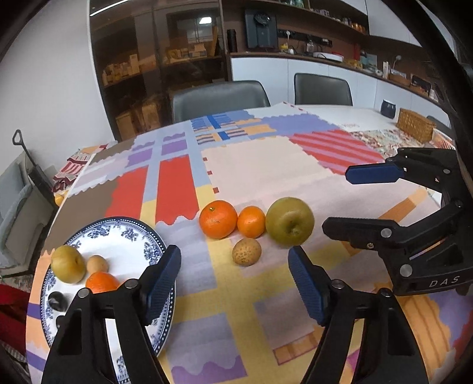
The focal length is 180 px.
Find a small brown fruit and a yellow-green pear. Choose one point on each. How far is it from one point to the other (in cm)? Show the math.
Small brown fruit: at (246, 252), depth ≈ 15.7 cm
Yellow-green pear: at (290, 221), depth ≈ 15.6 cm
Difference across the image ≈ 4.7 cm
Depth difference = 15.7 - 15.6 = 0.1 cm
Distance = √(difference across the image² + depth difference²) = √(4.7² + 0.1²) = 4.7 cm
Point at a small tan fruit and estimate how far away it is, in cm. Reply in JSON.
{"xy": [97, 264], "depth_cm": 14.7}
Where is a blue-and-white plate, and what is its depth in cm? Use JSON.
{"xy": [124, 236], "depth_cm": 19.4}
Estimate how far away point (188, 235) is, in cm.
20.2
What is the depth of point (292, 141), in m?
0.36
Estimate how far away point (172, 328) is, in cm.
12.4
